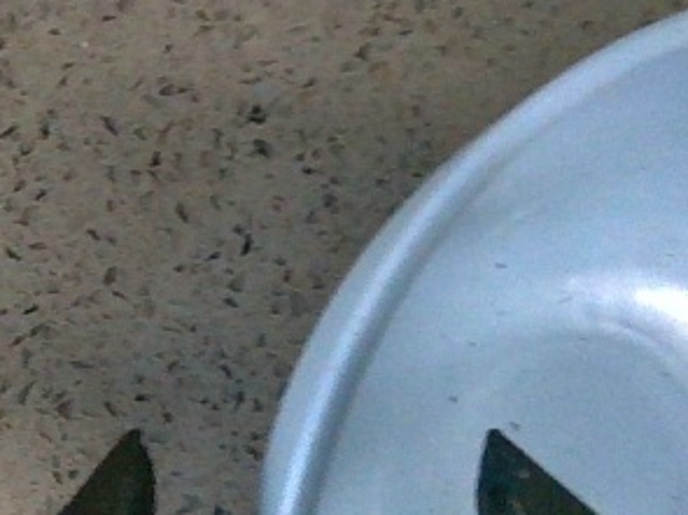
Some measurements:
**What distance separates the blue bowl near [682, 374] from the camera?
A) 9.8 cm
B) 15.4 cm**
B

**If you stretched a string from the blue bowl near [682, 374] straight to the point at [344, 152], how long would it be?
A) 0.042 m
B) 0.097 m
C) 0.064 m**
C

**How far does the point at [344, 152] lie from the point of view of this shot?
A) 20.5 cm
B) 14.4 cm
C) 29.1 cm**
B

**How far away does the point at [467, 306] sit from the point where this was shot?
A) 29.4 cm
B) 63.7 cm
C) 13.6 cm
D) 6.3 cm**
C

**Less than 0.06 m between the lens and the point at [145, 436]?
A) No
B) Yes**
A

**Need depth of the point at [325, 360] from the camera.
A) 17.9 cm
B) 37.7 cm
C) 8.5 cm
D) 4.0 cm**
C

